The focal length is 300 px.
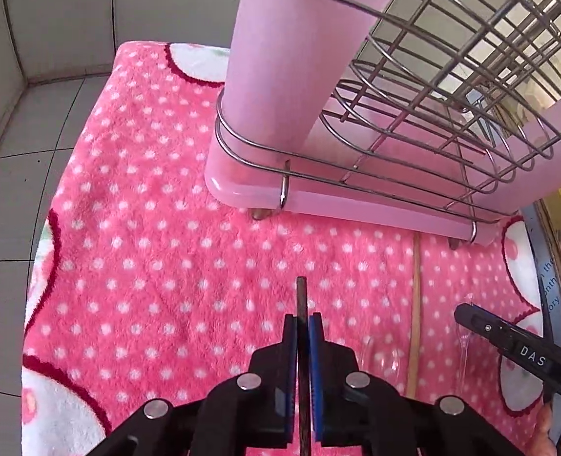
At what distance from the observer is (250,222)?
0.709 feet

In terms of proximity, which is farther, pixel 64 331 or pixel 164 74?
pixel 164 74

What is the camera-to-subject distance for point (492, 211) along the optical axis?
208 mm

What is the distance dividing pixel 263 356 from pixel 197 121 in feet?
0.664

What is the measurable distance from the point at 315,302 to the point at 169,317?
9.8 centimetres

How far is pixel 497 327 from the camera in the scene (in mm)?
177

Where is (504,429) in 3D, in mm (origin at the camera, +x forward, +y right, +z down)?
(194, 230, 208)

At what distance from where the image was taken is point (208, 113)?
0.240m

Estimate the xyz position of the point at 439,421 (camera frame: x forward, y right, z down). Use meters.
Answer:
(0.056, 0.039, 0.048)

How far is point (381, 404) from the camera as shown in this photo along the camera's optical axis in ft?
0.212

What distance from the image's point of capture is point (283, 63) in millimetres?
115

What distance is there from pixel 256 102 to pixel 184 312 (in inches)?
5.09

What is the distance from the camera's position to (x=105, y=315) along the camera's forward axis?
159 mm

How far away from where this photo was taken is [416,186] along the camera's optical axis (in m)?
0.209

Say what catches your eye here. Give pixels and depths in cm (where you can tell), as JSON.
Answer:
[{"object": "thin dark chopstick", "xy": [304, 428]}, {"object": "wire dish rack", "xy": [476, 78]}, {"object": "towel", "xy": [170, 268], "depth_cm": 18.5}, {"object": "slim wooden chopstick", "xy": [414, 307], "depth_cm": 21.9}, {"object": "tall pink utensil cup", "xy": [291, 48], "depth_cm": 10.7}, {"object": "pink plastic drip tray", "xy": [355, 205], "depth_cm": 20.3}]

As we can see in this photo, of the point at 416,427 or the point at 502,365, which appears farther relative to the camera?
the point at 502,365

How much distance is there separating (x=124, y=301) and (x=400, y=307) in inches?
7.90

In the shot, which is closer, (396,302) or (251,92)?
(251,92)
